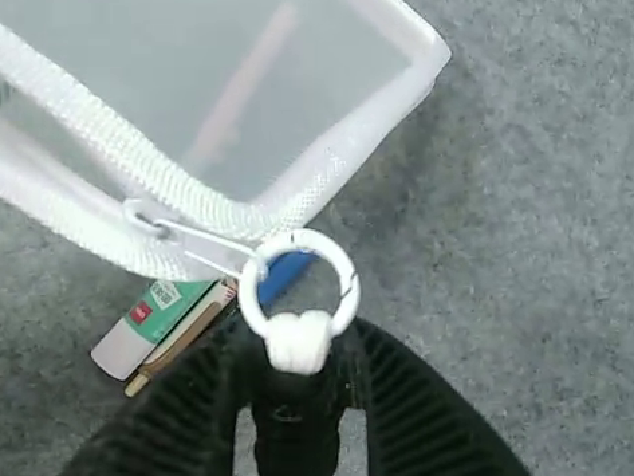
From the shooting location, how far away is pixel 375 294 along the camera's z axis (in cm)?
29.4

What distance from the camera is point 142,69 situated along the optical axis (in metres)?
0.290

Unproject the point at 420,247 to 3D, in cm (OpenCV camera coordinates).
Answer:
(5.1, 0.5, 29.7)

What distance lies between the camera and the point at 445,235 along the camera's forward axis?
0.299m

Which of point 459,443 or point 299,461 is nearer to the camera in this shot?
point 459,443

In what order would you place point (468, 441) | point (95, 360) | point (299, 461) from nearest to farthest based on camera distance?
1. point (468, 441)
2. point (299, 461)
3. point (95, 360)

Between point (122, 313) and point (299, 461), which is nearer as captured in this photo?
point (299, 461)

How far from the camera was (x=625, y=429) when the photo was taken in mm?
300

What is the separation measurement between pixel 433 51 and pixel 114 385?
221 millimetres

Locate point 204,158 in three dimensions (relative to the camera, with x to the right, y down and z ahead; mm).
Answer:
(-53, -37, 289)

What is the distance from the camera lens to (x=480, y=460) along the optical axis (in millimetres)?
88

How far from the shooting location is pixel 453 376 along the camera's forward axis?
29.5 cm

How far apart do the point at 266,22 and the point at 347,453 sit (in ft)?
0.690

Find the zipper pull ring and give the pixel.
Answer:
(299, 284)

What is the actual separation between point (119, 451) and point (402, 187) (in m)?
0.228

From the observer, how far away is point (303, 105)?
0.296m

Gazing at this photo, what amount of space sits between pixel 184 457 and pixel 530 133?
10.43 inches

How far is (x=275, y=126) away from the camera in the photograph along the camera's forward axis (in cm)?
29.4
